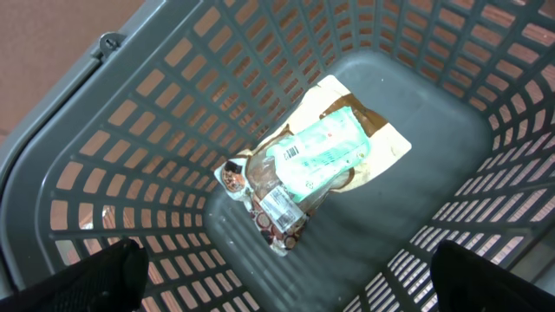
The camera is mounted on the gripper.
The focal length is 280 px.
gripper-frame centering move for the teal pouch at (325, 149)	right by 5.9 centimetres, down by 7.5 centimetres
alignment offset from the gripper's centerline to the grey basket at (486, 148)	right by 24.3 centimetres, down by 6.3 centimetres
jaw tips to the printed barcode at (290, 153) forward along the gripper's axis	24.4 centimetres
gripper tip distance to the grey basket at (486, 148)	33.9 centimetres
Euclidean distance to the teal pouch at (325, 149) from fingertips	26.7 centimetres
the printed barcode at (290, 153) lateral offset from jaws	right by 1.5 centimetres
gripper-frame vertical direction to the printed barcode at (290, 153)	down
